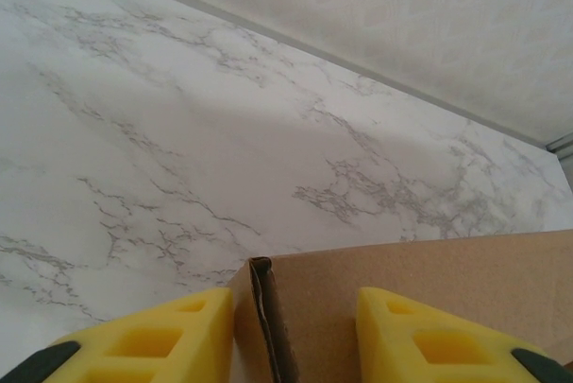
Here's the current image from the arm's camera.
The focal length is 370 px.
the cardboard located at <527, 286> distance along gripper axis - 3.8 cm
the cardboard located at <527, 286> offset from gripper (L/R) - Right 8.9 cm
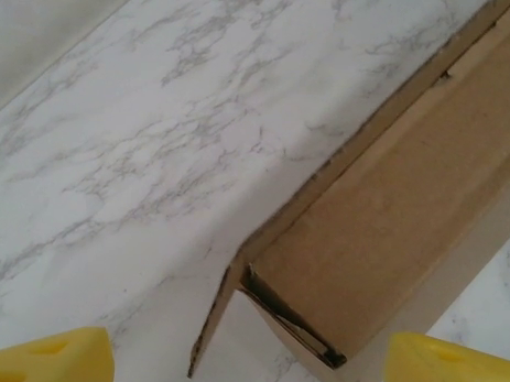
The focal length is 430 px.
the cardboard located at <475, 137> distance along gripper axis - 9.6 cm
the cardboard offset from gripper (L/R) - Right 8.8 cm
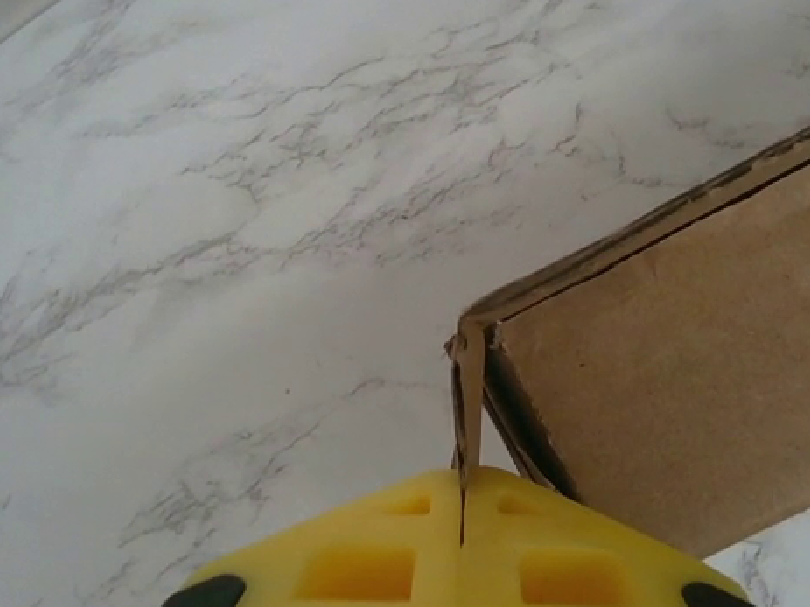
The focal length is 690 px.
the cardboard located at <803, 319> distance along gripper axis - 3.5 cm
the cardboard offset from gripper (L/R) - Right 5.9 cm
